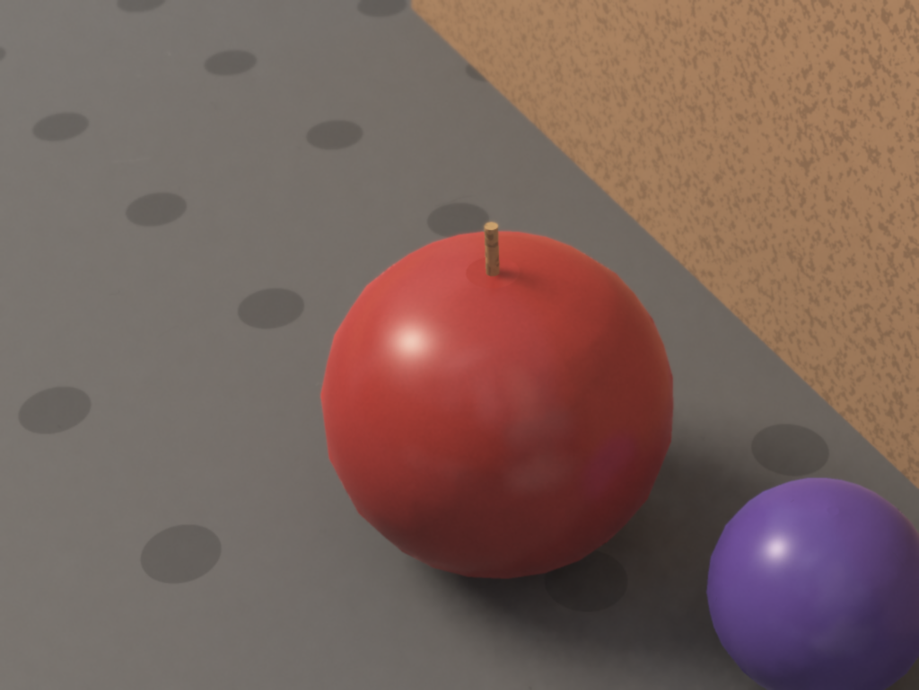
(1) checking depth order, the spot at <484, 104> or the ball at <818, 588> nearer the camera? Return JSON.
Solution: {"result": "ball at <818, 588>"}
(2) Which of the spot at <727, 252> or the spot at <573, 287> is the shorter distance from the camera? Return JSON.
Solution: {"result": "spot at <573, 287>"}
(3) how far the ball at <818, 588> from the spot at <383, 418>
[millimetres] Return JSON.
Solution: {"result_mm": 80}
